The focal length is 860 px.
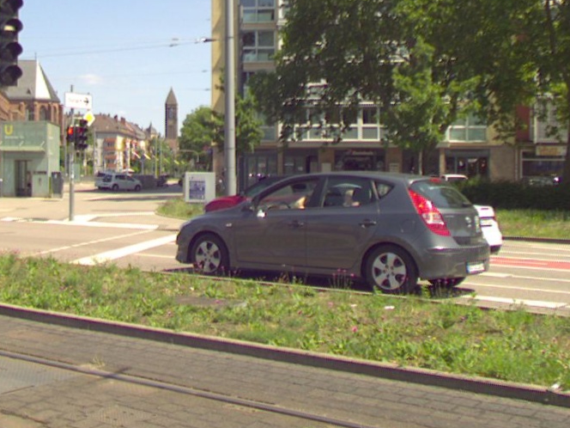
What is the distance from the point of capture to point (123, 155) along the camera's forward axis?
65.1 meters

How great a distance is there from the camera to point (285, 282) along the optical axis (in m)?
10.6

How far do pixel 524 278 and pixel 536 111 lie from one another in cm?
3891

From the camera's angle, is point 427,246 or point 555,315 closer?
point 555,315

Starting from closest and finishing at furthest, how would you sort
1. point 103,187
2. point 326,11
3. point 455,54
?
point 455,54, point 326,11, point 103,187

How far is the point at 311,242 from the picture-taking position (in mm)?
10954

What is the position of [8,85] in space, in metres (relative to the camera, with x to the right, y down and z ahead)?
(-3.18, -1.43, 9.47)

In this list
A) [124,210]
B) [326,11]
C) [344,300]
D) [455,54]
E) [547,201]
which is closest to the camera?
[344,300]

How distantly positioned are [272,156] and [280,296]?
51.0 meters

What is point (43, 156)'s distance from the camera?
153ft

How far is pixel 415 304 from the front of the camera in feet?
29.6

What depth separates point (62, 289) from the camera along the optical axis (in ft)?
31.8

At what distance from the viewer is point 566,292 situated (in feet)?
38.2

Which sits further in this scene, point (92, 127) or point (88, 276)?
point (92, 127)

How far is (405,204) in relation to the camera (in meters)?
10.4

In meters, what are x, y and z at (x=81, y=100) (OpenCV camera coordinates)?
(-6.94, -3.72, 28.43)

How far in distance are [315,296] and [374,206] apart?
162 centimetres

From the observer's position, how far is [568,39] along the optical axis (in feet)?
133

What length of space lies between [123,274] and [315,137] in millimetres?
48167

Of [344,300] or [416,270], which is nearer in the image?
[344,300]

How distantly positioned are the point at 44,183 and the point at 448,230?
130 ft

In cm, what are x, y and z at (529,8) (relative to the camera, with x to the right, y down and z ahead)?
(903, -757, 3398)

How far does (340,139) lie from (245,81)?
725 centimetres
